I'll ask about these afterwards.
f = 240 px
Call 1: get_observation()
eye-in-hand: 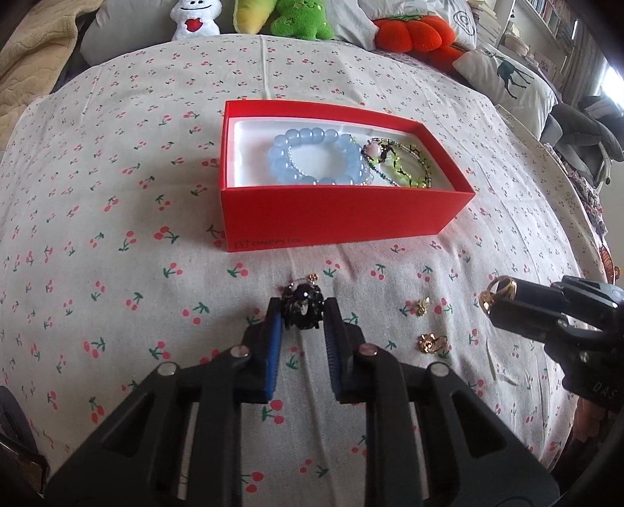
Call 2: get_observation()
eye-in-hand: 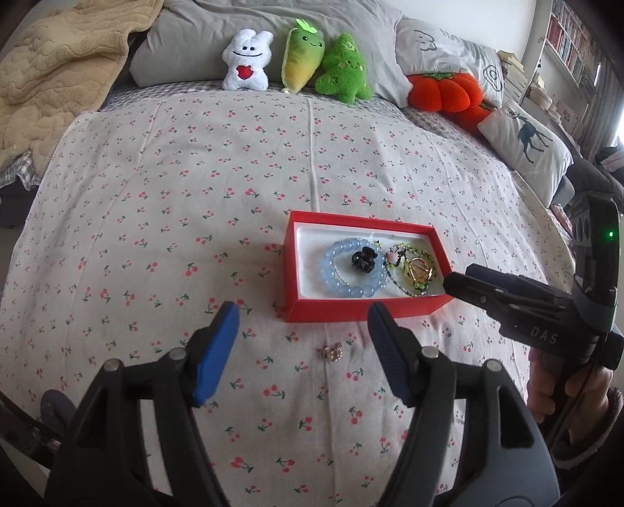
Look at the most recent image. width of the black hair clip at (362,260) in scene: 2.3cm
